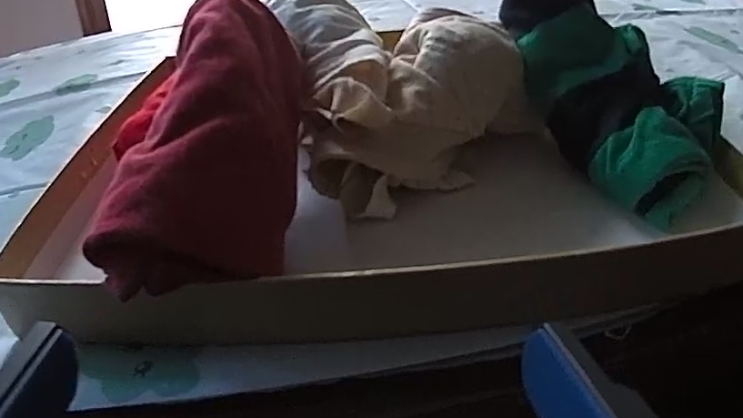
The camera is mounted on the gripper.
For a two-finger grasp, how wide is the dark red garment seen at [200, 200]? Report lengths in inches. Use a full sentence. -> In reality, the dark red garment seen at [200, 200] is 2.1 inches wide.
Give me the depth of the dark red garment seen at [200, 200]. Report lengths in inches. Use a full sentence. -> The depth of the dark red garment seen at [200, 200] is 6.3 inches.
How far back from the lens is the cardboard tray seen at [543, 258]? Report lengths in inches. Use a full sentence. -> The cardboard tray seen at [543, 258] has a depth from the camera of 6.0 inches.
